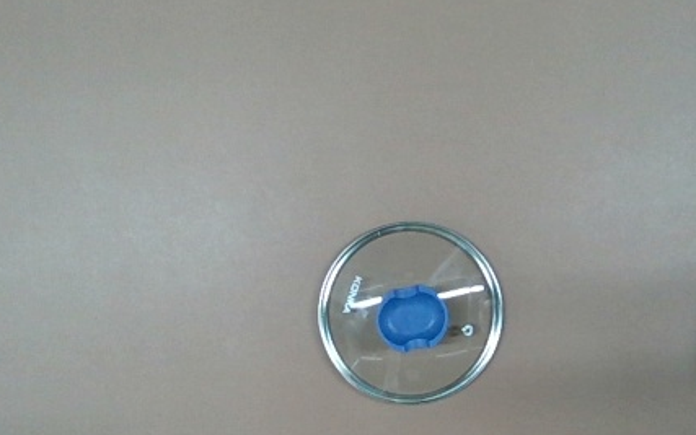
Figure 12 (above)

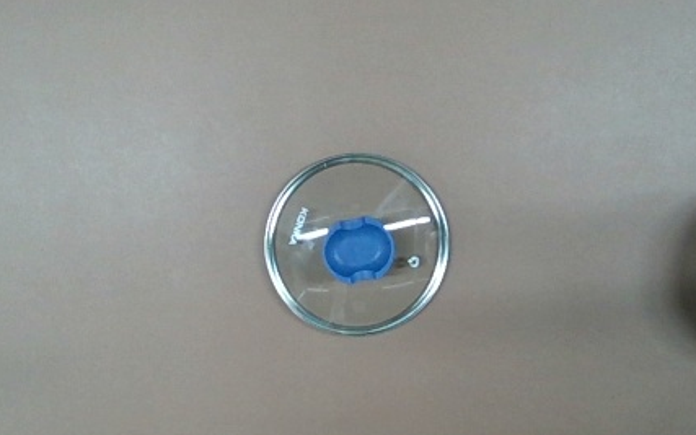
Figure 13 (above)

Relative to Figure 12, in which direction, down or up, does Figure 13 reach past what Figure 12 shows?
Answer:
Down.
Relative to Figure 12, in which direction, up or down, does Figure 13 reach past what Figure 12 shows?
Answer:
Down.
